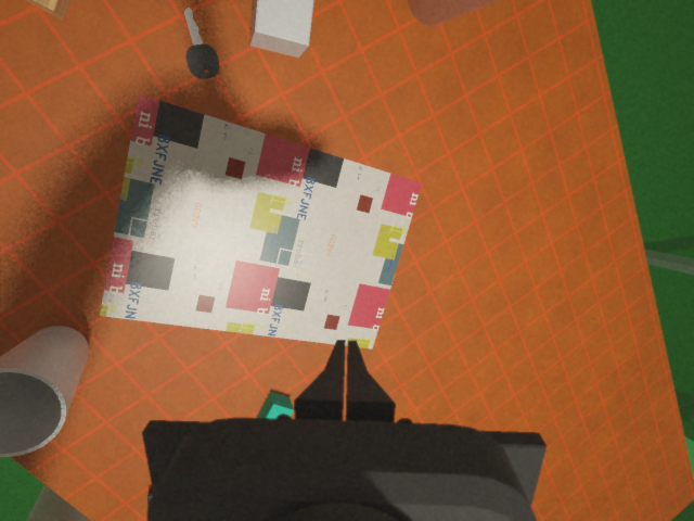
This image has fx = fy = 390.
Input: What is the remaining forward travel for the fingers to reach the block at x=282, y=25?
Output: 21.7 centimetres.
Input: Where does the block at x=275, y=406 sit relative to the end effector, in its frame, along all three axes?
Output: Head 8.2 centimetres to the left, 20.0 centimetres down and 19.7 centimetres forward.
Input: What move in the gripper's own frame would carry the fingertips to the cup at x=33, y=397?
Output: Head 27.4 centimetres to the left, 12.8 centimetres down and 12.0 centimetres forward.
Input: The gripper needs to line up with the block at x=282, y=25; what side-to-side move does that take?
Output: I'd say 5.7 centimetres to the left.
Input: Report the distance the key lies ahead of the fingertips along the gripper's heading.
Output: 23.3 centimetres from the fingertips.
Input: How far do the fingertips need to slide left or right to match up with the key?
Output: 13.4 centimetres to the left, more or less.
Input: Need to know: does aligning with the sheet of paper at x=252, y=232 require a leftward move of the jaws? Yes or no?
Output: Yes.
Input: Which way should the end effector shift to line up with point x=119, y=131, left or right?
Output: Confirmed: left.
